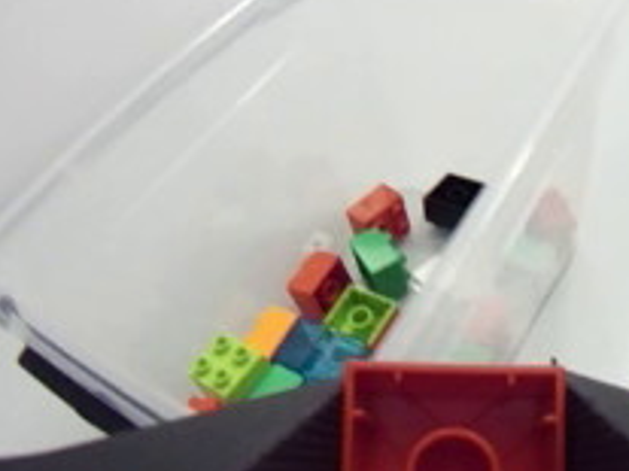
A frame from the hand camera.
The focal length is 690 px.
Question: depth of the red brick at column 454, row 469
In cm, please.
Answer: The depth of the red brick at column 454, row 469 is 9 centimeters.

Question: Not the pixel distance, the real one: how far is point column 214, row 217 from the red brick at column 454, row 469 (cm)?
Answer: From point column 214, row 217 to the red brick at column 454, row 469 it is 27 centimeters.

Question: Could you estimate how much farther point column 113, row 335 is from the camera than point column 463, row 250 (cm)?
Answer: Measured from the camera, point column 113, row 335 sits behind point column 463, row 250 by 12 centimeters.

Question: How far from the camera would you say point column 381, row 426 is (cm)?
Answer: From the viewpoint of this photo, point column 381, row 426 is 10 centimeters away.

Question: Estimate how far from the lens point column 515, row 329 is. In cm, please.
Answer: The distance from the camera to point column 515, row 329 is 33 centimeters.

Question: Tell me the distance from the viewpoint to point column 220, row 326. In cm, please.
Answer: Point column 220, row 326 lies at roughly 37 centimeters from the camera.

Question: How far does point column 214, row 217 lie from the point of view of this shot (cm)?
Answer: Along the camera's viewing axis, point column 214, row 217 is 35 centimeters out.

